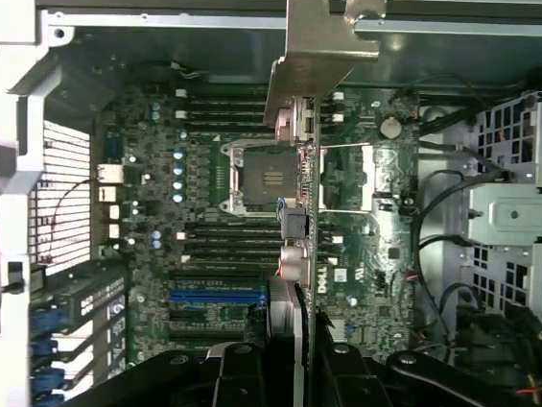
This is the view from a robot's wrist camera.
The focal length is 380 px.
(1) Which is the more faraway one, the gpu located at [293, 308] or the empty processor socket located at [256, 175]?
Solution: I'd go with the empty processor socket.
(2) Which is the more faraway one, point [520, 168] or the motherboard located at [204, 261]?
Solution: I'd go with the motherboard located at [204, 261].
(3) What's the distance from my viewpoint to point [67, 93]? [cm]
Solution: Estimated at 25.8cm.
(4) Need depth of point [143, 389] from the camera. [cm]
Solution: About 8.6cm from the camera.
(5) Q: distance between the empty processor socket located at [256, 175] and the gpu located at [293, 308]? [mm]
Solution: Approximately 248mm.
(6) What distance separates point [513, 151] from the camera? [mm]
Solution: The camera is 323mm from point [513, 151].
